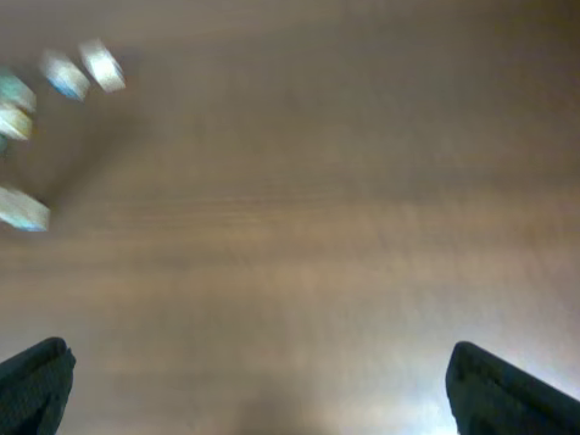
Measured from the camera, point (x=115, y=187) is 49.8cm away.
From the viewpoint of this photo, point (x=453, y=135) is 51.2cm away.
The vector from point (x=477, y=223) to point (x=453, y=135) has a length of 11.4cm.
The direct distance between point (x=115, y=187) and point (x=174, y=246) works out to 11.6cm.
